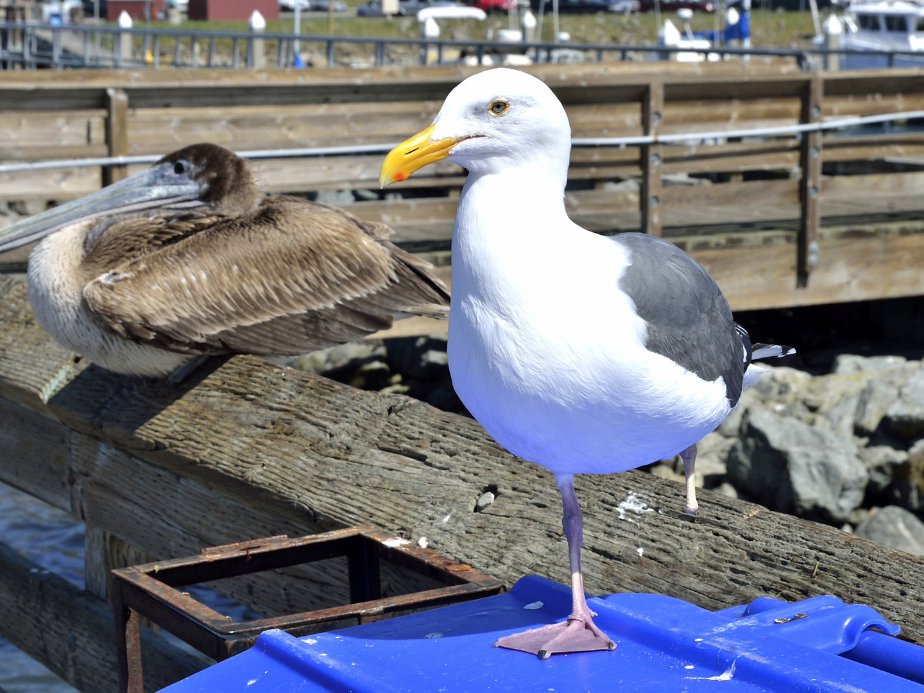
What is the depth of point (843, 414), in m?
7.61
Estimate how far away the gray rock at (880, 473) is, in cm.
691.4
